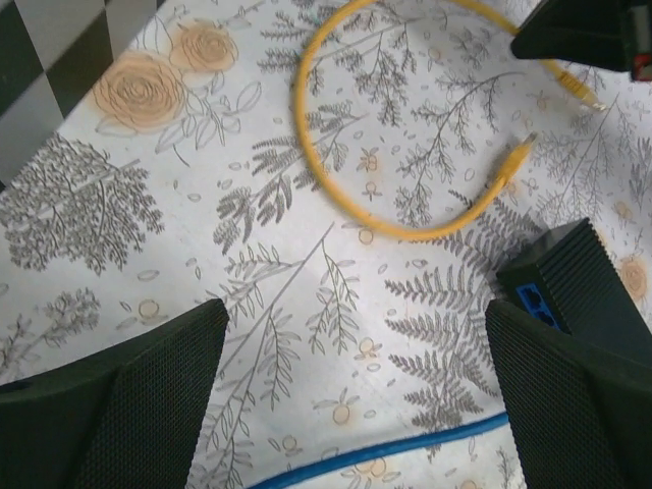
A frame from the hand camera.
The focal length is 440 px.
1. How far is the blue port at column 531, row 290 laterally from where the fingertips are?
right 9.5cm
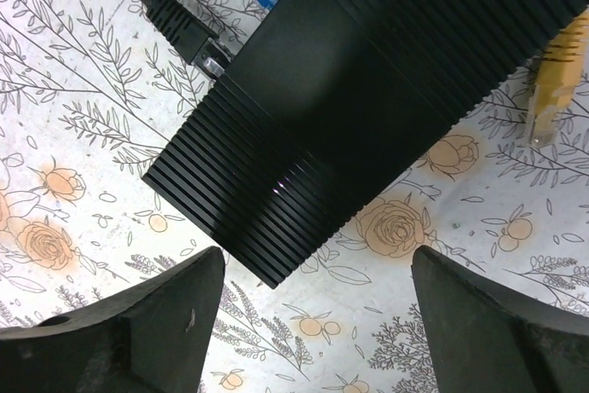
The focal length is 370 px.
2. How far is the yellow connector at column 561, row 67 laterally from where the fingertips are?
right 8.0cm
